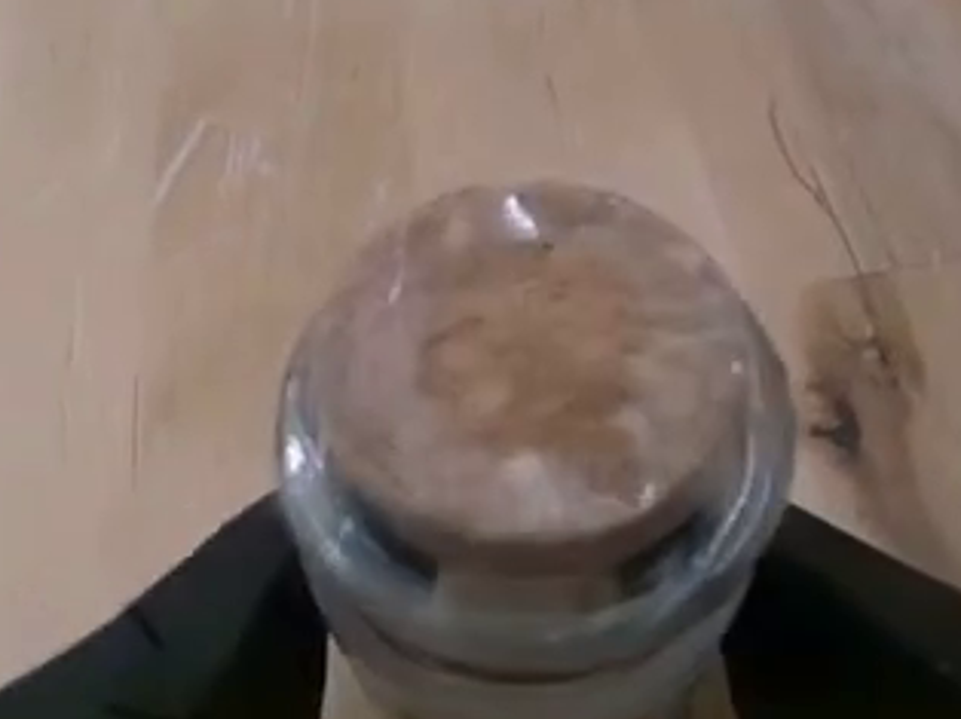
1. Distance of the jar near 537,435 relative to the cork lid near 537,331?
about 0.9 cm
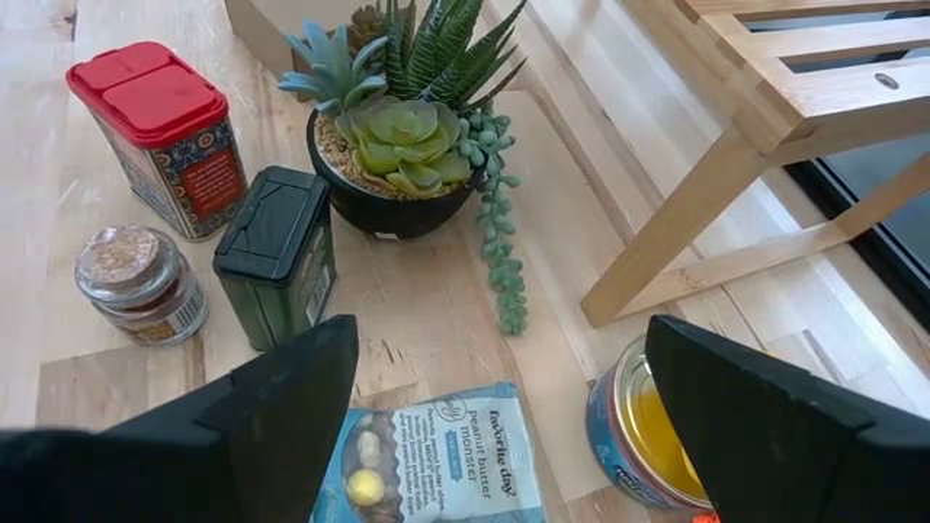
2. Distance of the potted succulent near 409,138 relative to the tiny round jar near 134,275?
about 13.8 cm
